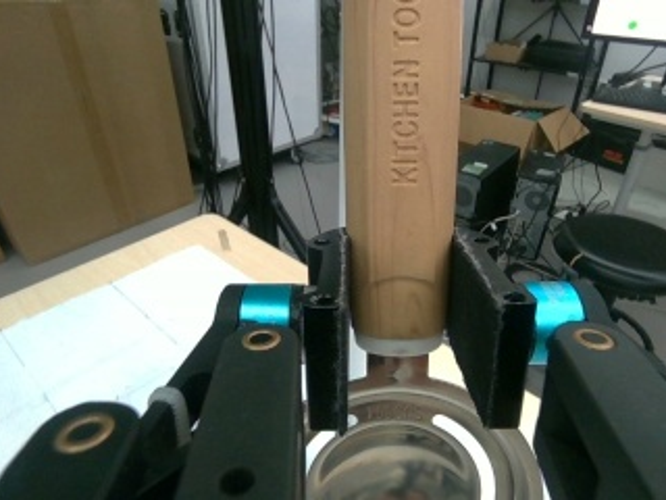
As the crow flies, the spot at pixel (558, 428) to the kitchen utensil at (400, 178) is 5.3 cm.
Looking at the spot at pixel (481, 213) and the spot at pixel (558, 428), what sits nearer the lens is the spot at pixel (558, 428).
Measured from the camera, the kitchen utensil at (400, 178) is 9.3 cm away.
